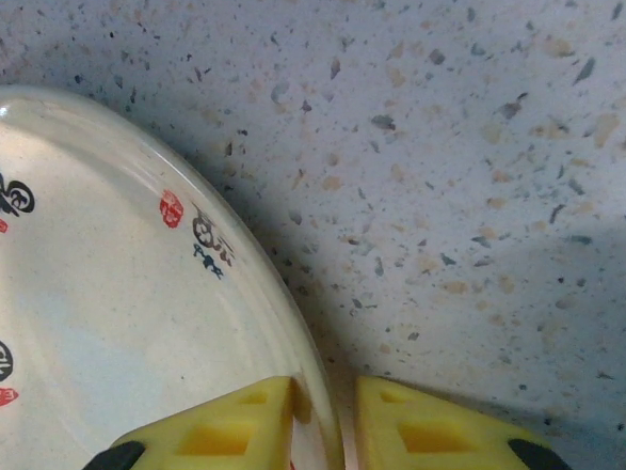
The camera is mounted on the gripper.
camera range to the spot at (x=186, y=295) (mm):
105
distance from camera to the spot at (x=3, y=213) (mm):
124
estimated 3D distance, the cream plate at pixel (x=92, y=303) to the spot at (x=242, y=166) (mm):
69
the spot at (x=593, y=328) depth from viewpoint (mm):
69
the spot at (x=338, y=303)–the spot at (x=3, y=213) distance (mm):
105
